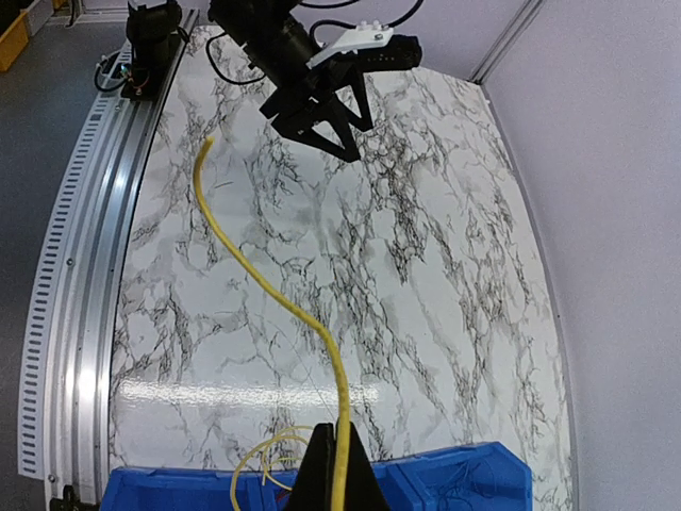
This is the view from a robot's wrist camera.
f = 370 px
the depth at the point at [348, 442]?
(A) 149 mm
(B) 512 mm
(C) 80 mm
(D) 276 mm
(C) 80 mm
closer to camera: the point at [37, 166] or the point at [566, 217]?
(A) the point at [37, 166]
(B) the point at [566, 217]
(A) the point at [37, 166]
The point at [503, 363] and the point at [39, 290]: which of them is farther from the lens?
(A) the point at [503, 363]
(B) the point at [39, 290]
(A) the point at [503, 363]
